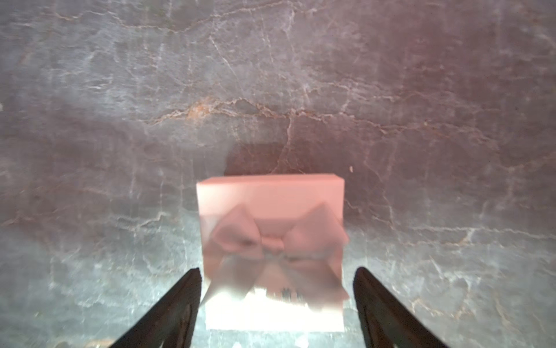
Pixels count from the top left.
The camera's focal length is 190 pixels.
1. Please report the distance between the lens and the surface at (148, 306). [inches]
About 5.6 inches.
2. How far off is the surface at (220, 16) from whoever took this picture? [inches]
About 5.0 inches.
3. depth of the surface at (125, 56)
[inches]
About 5.1 inches.
